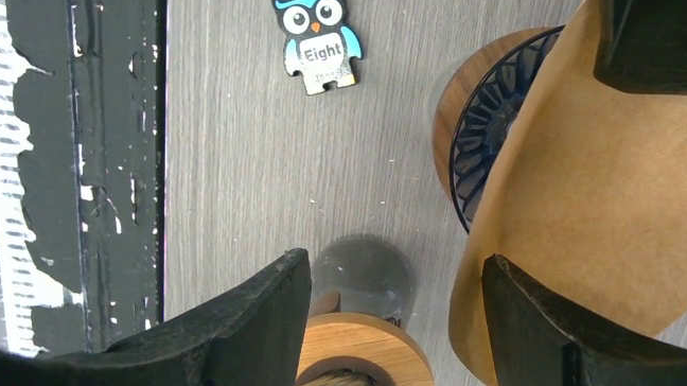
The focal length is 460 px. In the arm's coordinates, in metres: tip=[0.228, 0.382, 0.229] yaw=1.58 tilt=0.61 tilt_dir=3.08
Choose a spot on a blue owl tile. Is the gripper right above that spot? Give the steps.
Blue owl tile: pixel (312, 14)
Spot straight below the gripper: (386, 157)
Error right in the image: about -0.049 m
Error up in the image: about 0.101 m
Image right, in the arm's axes = (cos(yaw), sin(yaw)) = (cos(1.58), sin(1.58)) = (-0.009, 1.000)
Image up, in the arm's axes = (-sin(yaw), cos(yaw)) = (-1.000, -0.009)
Move = error right * image right + error up * image up = -0.049 * (-0.009, 1.000) + 0.101 * (-1.000, -0.009) = (-0.101, -0.050) m
New position = tip + move = (0.228, 0.382) + (-0.101, -0.050) = (0.127, 0.332) m
Distance to move = sqrt((-0.101)^2 + (-0.050)^2) = 0.113 m
Lined up (within 0.02 m)? 0.113 >= 0.02, so no
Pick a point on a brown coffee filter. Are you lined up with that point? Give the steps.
Brown coffee filter: pixel (602, 240)
Spot straight below the gripper: (386, 157)
Error right in the image: about 0.068 m
Error up in the image: about 0.006 m (as if seen from straight overhead; perspective puts the point's pixel below the landing spot)
Image right, in the arm's axes = (cos(yaw), sin(yaw)) = (cos(1.58), sin(1.58)) = (-0.009, 1.000)
Image up, in the arm's axes = (-sin(yaw), cos(yaw)) = (-1.000, -0.009)
Move = error right * image right + error up * image up = 0.068 * (-0.009, 1.000) + 0.006 * (-1.000, -0.009) = (-0.007, 0.068) m
New position = tip + move = (0.228, 0.382) + (-0.007, 0.068) = (0.221, 0.450) m
Distance to move = sqrt((-0.007)^2 + 0.068^2) = 0.068 m
Lined up (within 0.02 m)? 0.068 >= 0.02, so no
